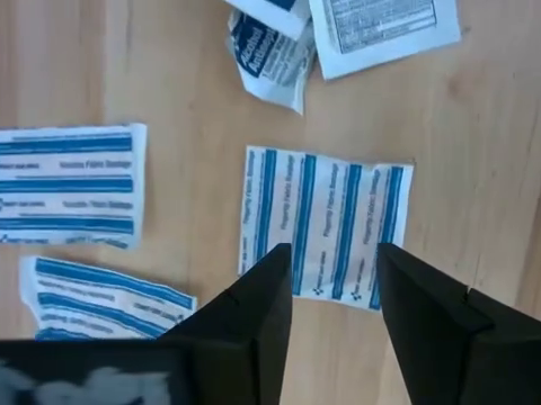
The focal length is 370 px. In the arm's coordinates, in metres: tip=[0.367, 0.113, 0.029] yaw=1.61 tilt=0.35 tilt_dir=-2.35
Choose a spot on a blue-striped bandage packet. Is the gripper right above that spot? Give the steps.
Blue-striped bandage packet: at (324, 203)
Spot straight below the gripper: (358, 240)
Offset right in the picture ≈ -0.013 m
Offset up in the picture ≈ 0.014 m
Picture right, in the arm's axes = (cos(yaw), sin(yaw)) = (cos(1.61), sin(1.61)) = (-0.039, 0.999)
Picture up, in the arm's axes = (-sin(yaw), cos(yaw)) = (-0.999, -0.039)
Move = offset right * picture right + offset up * picture up = -0.013 * (-0.039, 0.999) + 0.014 * (-0.999, -0.039) = (-0.013, -0.014) m
Goal = tip + move = (0.367, 0.113) + (-0.013, -0.014) = (0.354, 0.099) m
Distance to move = sqrt((-0.013)^2 + (-0.014)^2) = 0.019 m
Lined up (within 0.02 m)? 0.019 < 0.02, so yes
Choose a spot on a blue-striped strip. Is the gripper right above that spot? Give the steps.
Blue-striped strip: at (356, 169)
Spot straight below the gripper: (358, 240)
Offset right in the picture ≈ -0.001 m
Offset up in the picture ≈ 0.027 m
Picture right, in the arm's axes = (cos(yaw), sin(yaw)) = (cos(1.61), sin(1.61)) = (-0.039, 0.999)
Picture up, in the arm's axes = (-sin(yaw), cos(yaw)) = (-0.999, -0.039)
Move = offset right * picture right + offset up * picture up = -0.001 * (-0.039, 0.999) + 0.027 * (-0.999, -0.039) = (-0.027, -0.002) m
Goal = tip + move = (0.367, 0.113) + (-0.027, -0.002) = (0.340, 0.111) m
Distance to move = sqrt((-0.027)^2 + (-0.002)^2) = 0.027 m
Lined up (within 0.02 m)? 0.027 >= 0.02, so no
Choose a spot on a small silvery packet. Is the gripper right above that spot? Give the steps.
Small silvery packet: at (273, 57)
Spot straight below the gripper: (358, 240)
Offset right in the picture ≈ -0.032 m
Offset up in the picture ≈ 0.068 m
Picture right, in the arm's axes = (cos(yaw), sin(yaw)) = (cos(1.61), sin(1.61)) = (-0.039, 0.999)
Picture up, in the arm's axes = (-sin(yaw), cos(yaw)) = (-0.999, -0.039)
Move = offset right * picture right + offset up * picture up = -0.032 * (-0.039, 0.999) + 0.068 * (-0.999, -0.039) = (-0.067, -0.035) m
Goal = tip + move = (0.367, 0.113) + (-0.067, -0.035) = (0.300, 0.078) m
Distance to move = sqrt((-0.067)^2 + (-0.035)^2) = 0.076 m
Lined up (within 0.02 m)? 0.076 >= 0.02, so no
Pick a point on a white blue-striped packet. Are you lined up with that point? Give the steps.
White blue-striped packet: at (90, 303)
Spot straight below the gripper: (358, 240)
Offset right in the picture ≈ -0.126 m
Offset up in the picture ≈ -0.036 m
Picture right, in the arm's axes = (cos(yaw), sin(yaw)) = (cos(1.61), sin(1.61)) = (-0.039, 0.999)
Picture up, in the arm's axes = (-sin(yaw), cos(yaw)) = (-0.999, -0.039)
Move = offset right * picture right + offset up * picture up = -0.126 * (-0.039, 0.999) + (-0.036) * (-0.999, -0.039) = (0.041, -0.124) m
Goal = tip + move = (0.367, 0.113) + (0.041, -0.124) = (0.408, -0.011) m
Distance to move = sqrt(0.041^2 + (-0.124)^2) = 0.131 m
Lined up (within 0.02 m)? 0.131 >= 0.02, so no
